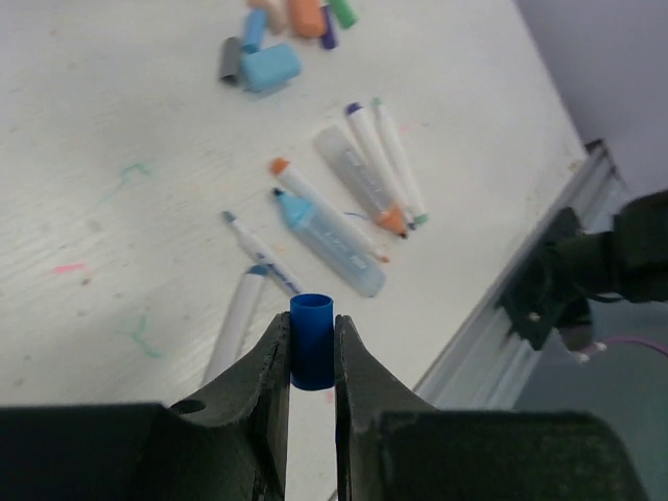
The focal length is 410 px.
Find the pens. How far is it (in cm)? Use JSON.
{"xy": [364, 176], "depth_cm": 30.3}
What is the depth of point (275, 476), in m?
0.079
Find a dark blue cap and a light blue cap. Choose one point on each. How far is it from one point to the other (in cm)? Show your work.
Dark blue cap: pixel (311, 338), depth ≈ 13.2 cm
Light blue cap: pixel (269, 68), depth ≈ 26.8 cm
Offset across the image ≈ 15.5 cm
Depth offset = 26.8 - 13.2 = 13.6 cm
Distance = sqrt(offset across the image^2 + depth offset^2) = sqrt(15.5^2 + 13.6^2) = 20.6 cm
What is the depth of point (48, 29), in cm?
21.2
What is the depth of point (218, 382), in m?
0.087
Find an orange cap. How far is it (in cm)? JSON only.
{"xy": [305, 16], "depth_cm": 29.8}
